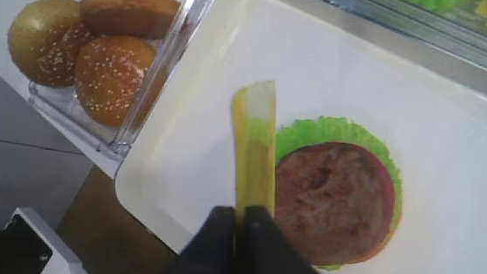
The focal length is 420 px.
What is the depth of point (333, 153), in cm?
30.4
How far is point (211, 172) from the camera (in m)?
0.397
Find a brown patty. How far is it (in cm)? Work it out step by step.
Pixel: (335, 187)
Opposite edges: (334, 142), (334, 264)
Span in the image = 264 - 142 = 122 px
Real span: about 8.6 cm
Distance = focal length * real span / span in the image = 420 * 8.6 / 122 = 29.6 cm
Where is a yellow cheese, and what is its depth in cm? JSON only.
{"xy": [483, 9], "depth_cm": 28.8}
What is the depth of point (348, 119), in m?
0.331
